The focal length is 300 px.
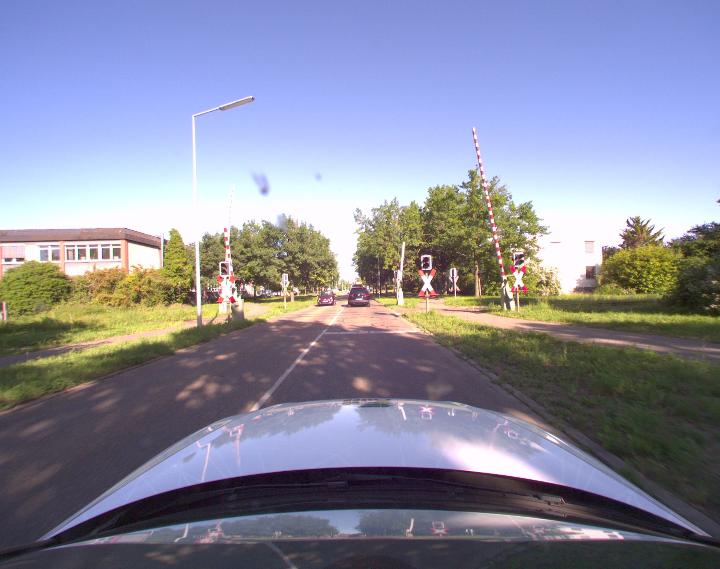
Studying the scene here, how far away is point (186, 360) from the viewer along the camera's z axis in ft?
23.0

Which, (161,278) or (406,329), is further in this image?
(161,278)

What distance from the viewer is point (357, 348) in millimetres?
7328

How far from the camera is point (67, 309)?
2254 centimetres

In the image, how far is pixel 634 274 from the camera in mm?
33416

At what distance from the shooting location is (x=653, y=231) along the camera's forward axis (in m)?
44.7

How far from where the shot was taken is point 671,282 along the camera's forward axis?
445 inches

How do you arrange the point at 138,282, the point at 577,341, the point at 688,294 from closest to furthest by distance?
the point at 577,341 → the point at 688,294 → the point at 138,282

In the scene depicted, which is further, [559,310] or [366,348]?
[559,310]

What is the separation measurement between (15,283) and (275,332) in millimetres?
23562

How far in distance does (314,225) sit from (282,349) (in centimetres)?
3085

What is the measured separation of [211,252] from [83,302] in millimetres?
12989

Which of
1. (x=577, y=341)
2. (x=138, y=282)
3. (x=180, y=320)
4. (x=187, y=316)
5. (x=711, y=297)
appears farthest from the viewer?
(x=138, y=282)

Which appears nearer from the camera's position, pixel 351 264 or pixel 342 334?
pixel 342 334

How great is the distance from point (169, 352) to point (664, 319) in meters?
14.5

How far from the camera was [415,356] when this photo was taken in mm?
6426

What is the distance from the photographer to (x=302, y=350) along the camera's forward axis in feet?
24.2

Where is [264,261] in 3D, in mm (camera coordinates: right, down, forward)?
(-11013, -2605, 34696)

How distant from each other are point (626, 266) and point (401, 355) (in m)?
41.0

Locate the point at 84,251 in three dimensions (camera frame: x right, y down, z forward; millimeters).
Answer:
(-33989, -3963, 37265)

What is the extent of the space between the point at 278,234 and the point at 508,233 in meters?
22.0

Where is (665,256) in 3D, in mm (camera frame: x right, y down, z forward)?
(34118, -3117, 33038)

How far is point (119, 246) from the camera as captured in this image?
35427mm
